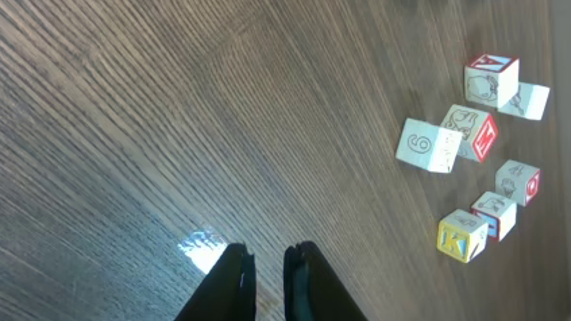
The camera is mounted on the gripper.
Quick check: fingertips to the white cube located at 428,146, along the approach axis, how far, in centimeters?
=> About 18.2 centimeters, forward only.
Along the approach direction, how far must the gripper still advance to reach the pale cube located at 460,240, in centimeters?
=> Still 21.4 centimeters.
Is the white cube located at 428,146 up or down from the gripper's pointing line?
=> The gripper should go down.
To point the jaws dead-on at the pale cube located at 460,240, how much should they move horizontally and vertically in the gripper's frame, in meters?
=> You'd move 0.158 meters to the right and 0.189 meters down.
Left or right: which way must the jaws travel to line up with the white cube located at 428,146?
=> I'd say right.
